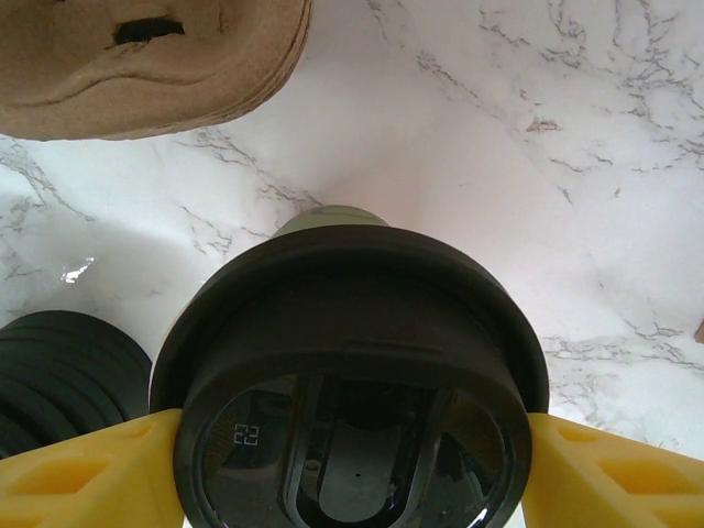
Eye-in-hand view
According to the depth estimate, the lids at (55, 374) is 17 cm from the camera.
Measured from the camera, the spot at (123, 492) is 6 cm away.
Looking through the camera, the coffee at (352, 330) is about 7 cm away.
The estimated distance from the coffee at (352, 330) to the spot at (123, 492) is 4 cm.
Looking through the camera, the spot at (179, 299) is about 21 cm away.
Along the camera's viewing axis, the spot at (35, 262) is 20 cm out.
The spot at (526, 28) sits 17 cm from the camera.
